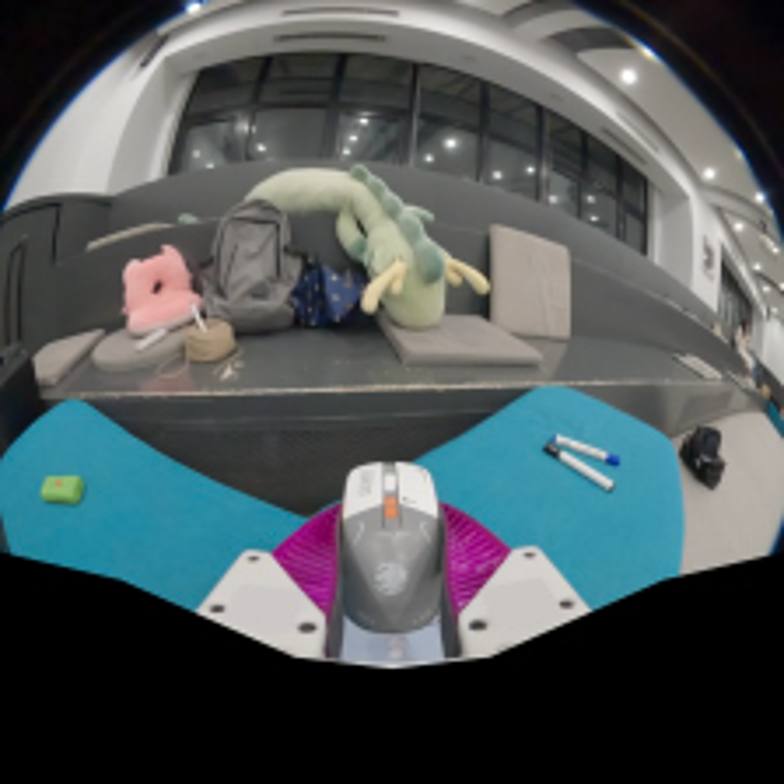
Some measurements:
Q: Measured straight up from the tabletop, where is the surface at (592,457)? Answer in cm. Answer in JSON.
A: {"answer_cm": 0.0}
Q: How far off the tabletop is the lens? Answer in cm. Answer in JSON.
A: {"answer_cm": 27.3}
